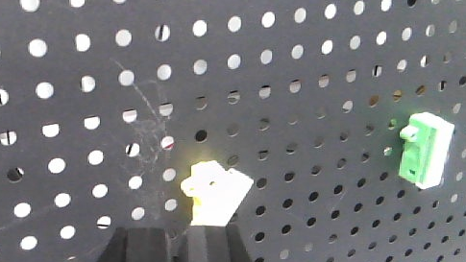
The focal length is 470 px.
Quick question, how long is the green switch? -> Around 1.5 inches, longest side.
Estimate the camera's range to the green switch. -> About 9.6 inches from the camera.
